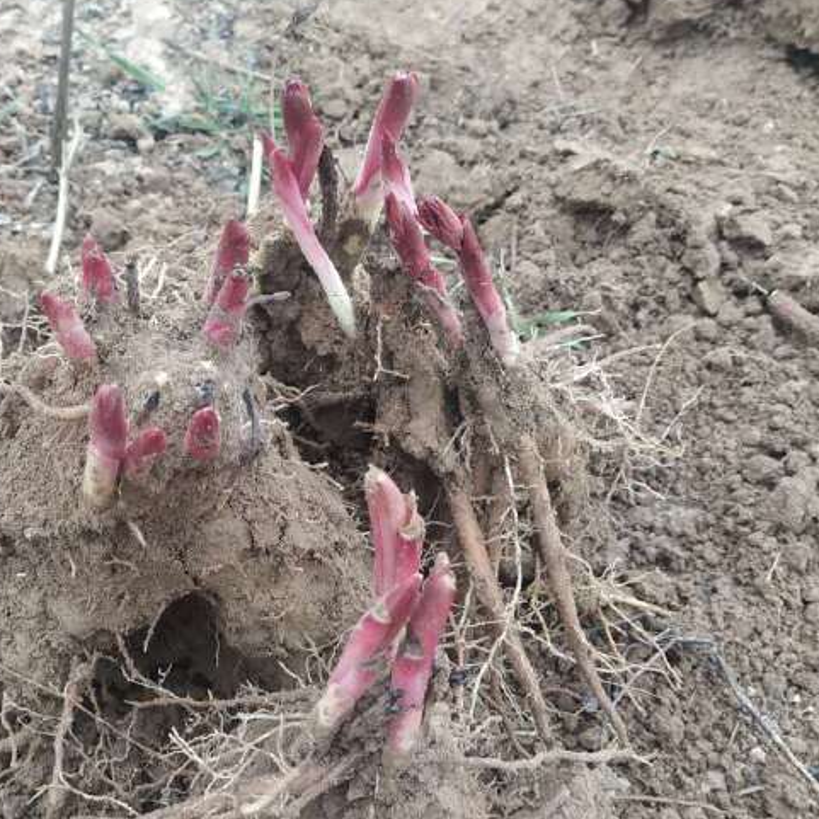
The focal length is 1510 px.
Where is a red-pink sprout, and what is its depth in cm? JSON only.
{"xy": [309, 235], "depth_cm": 59.9}
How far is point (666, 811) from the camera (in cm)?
64.5
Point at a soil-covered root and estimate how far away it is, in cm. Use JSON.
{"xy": [160, 513], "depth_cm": 55.6}
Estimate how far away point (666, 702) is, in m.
0.68
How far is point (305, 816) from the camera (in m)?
0.54
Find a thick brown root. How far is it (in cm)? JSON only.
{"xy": [496, 603], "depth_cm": 62.5}
